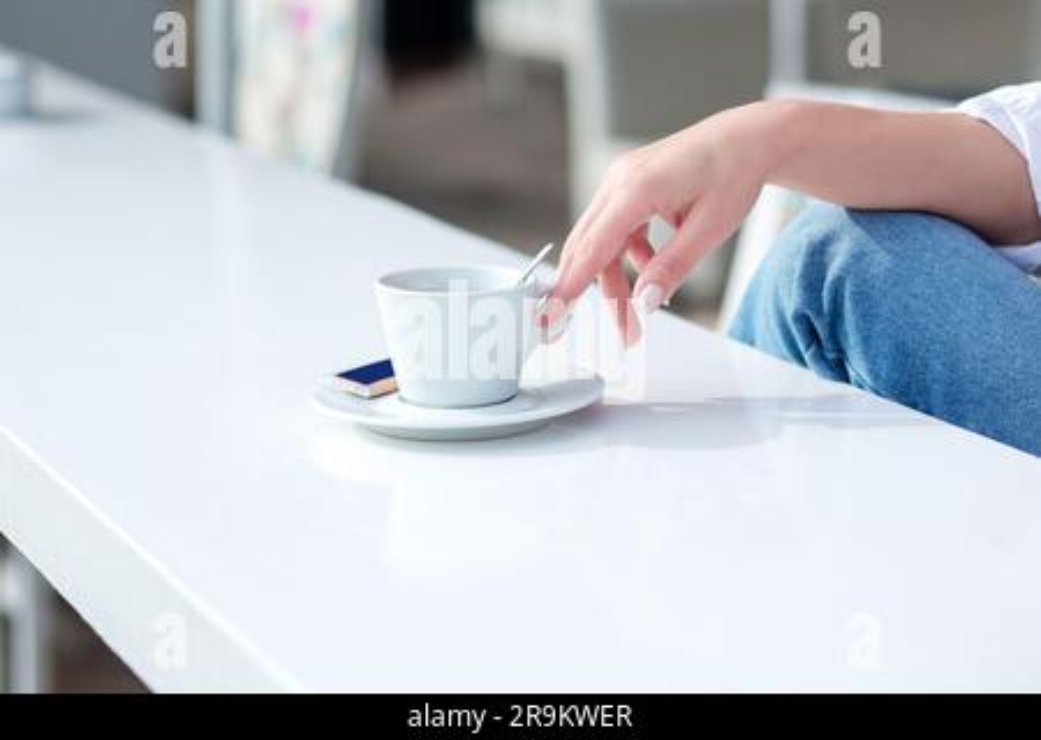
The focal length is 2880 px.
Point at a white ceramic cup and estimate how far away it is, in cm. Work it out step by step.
Pixel: (459, 331)
Edge pixels: (385, 336), (535, 329)
Span in the image = sqrt((535 - 385)^2 + (336 - 329)^2) = 150 px
True span: about 8.4 cm
Distance from the camera = focal length * true span / span in the image = 2880 * 8.4 / 150 = 161.3 cm
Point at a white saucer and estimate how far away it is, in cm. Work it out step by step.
Pixel: (466, 419)
Edge pixels: (322, 410), (602, 394)
Span in the image = sqrt((602 - 322)^2 + (410 - 394)^2) = 280 px
True span: about 15.7 cm
Distance from the camera = focal length * true span / span in the image = 2880 * 15.7 / 280 = 161.5 cm
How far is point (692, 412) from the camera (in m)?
1.67
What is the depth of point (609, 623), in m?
1.37
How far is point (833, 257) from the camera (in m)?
1.74
